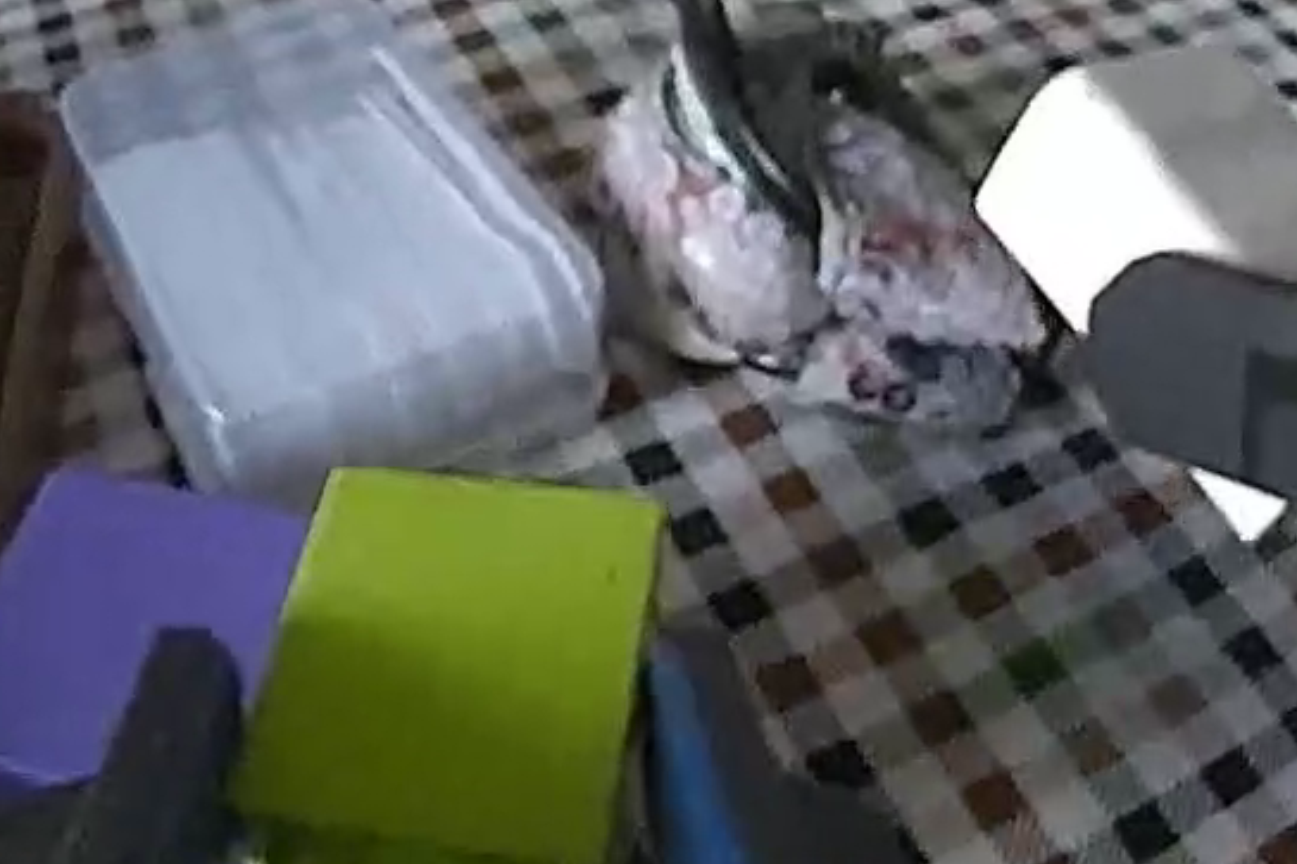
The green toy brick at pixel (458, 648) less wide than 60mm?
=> Yep.
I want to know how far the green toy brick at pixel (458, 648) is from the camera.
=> 11.8cm.
